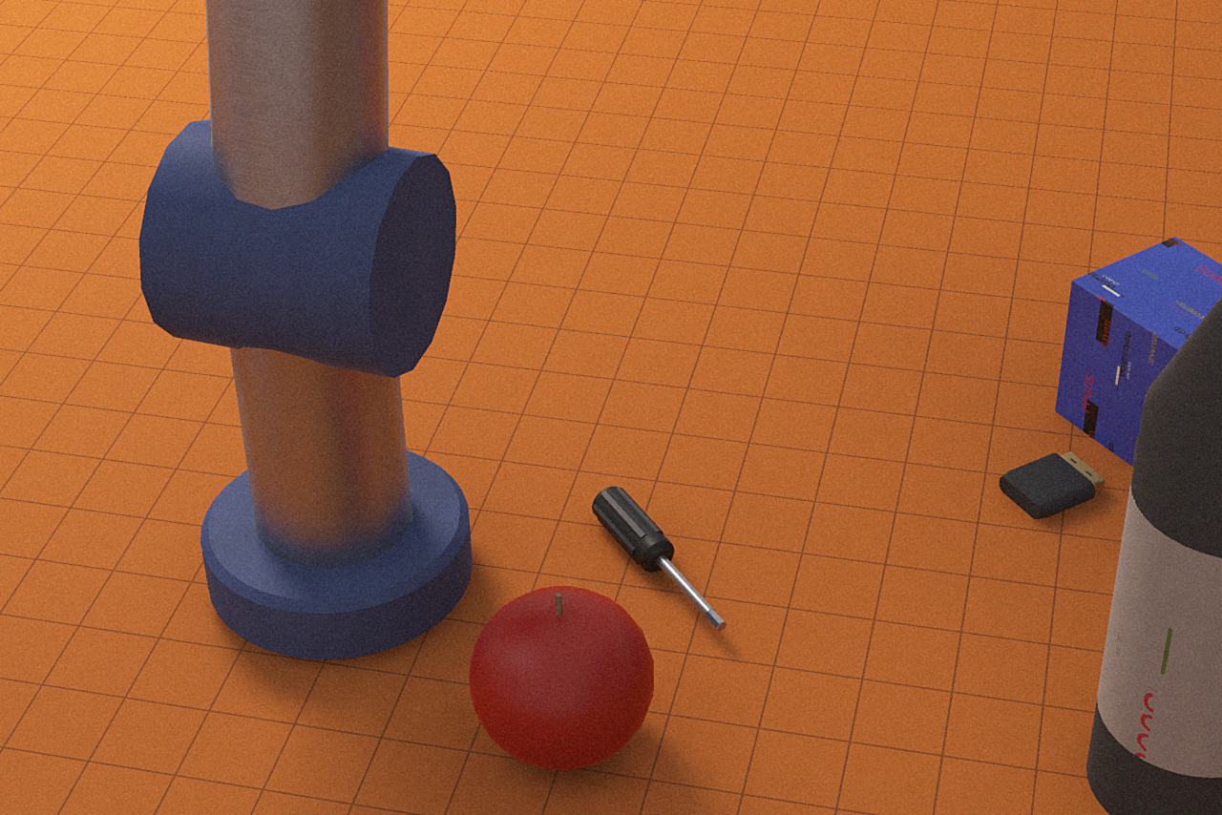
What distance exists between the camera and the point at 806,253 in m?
1.235

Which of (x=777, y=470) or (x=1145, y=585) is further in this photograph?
(x=777, y=470)

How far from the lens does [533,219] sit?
4.159 feet

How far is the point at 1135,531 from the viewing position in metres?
0.822

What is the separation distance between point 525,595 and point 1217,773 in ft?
0.927

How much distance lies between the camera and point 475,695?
0.899m

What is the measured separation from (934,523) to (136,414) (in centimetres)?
40.5

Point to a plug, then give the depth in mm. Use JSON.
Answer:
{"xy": [1051, 485], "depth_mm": 1050}

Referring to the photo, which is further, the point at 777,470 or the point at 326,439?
the point at 777,470

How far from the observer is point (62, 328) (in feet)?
3.896

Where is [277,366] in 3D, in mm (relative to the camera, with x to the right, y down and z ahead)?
(-137, -17, 909)

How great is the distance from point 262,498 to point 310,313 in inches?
4.94

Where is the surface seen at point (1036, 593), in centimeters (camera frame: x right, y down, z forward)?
(19.3, 8.4, 100.4)

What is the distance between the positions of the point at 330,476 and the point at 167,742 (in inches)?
5.19

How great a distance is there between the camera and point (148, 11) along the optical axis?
148.8 cm

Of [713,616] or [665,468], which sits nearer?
[713,616]

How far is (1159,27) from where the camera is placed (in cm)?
144.5

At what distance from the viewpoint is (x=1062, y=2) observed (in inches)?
58.11
